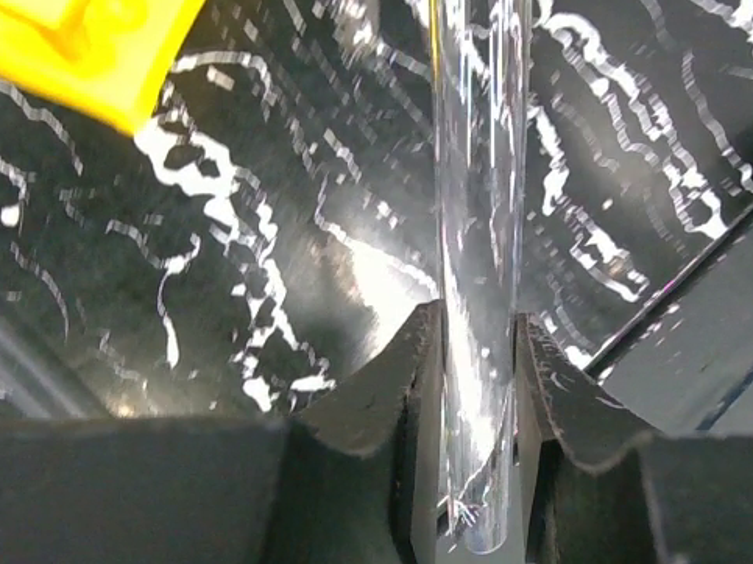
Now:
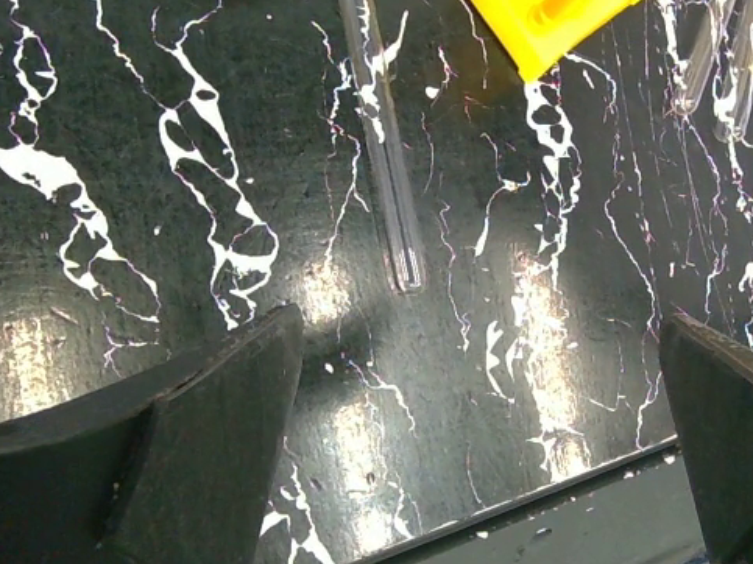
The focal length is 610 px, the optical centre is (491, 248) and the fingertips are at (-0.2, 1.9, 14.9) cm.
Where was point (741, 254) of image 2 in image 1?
[531, 171]
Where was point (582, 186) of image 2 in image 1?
[274, 210]
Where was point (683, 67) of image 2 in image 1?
out of view
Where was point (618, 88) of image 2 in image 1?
[268, 65]
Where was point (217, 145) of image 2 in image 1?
out of view
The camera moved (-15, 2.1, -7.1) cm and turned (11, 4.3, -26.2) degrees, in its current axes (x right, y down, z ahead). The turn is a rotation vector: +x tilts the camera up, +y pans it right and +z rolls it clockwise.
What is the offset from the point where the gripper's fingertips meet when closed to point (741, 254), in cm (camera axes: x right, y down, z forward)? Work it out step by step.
In image 1: (531, 171)
Lens distortion: small
Without the rotation = (531, 171) rotated by (-11, -4.3, 26.2) degrees = (490, 300)
Disparity in x = 490 − 741 = -251 px
Pixels from centre = 490 − 491 = -1 px
Depth = (focal length × move right − pixels from centre × move ahead) ÷ disparity = (610 × (-15) − (-1) × (-7.1)) ÷ (-251) = (-9150 − 7.1) ÷ (-251) = -9157.1 ÷ (-251) = 36.5 cm
Right of the camera = (x − centre x) × depth ÷ focal length = (741 − 491) × 36.5 ÷ 610 = 15.0 cm
Down from the camera = (y − centre y) × depth ÷ focal length = (254 − 248) × 36.5 ÷ 610 = 0.4 cm
From the fingertips = (right, down, depth) − fingertips = (15.0, 0.4, 36.5) − (-0.2, 1.9, 14.9) = (15.2, -1.5, 21.6) cm
Between the fingers? no
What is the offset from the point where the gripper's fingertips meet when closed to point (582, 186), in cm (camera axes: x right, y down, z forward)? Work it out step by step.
In image 1: (274, 210)
Lens distortion: small
Without the rotation = (274, 210) rotated by (-11, -4.3, 26.2) degrees = (238, 219)
Disparity in x = 238 − 582 = -344 px
Pixels from centre = 238 − 491 = -253 px
Depth = (focal length × move right − pixels from centre × move ahead) ÷ disparity = (610 × (-15) − (-253) × (-7.1)) ÷ (-344) = (-9150 − 1796.3) ÷ (-344) = -10946.3 ÷ (-344) = 31.8 cm
Right of the camera = (x − centre x) × depth ÷ focal length = (582 − 491) × 31.8 ÷ 610 = 4.7 cm
Down from the camera = (y − centre y) × depth ÷ focal length = (186 − 248) × 31.8 ÷ 610 = -3.2 cm
From the fingertips = (right, down, depth) − fingertips = (4.7, -3.2, 31.8) − (-0.2, 1.9, 14.9) = (4.9, -5.1, 16.9) cm
Between the fingers? no
